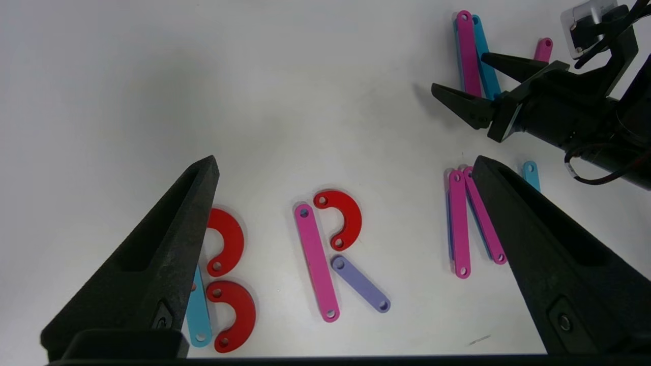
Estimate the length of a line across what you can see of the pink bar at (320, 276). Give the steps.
Actual size ~ 13.3 cm
Edges: (301, 204), (332, 321)
Size in pixels = sqrt((332 - 301)**2 + (321 - 204)**2) = 121 px
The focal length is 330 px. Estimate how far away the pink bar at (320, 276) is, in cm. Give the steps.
Distance = focal length * actual size / size in pixels = 330 * 13.3 / 121 = 36.3 cm
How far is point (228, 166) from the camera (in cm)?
34.8
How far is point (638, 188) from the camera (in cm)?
47.3
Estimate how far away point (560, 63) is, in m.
0.333
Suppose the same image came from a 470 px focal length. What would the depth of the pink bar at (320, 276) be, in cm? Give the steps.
Distance = focal length * actual size / size in pixels = 470 * 13.3 / 121 = 51.7 cm
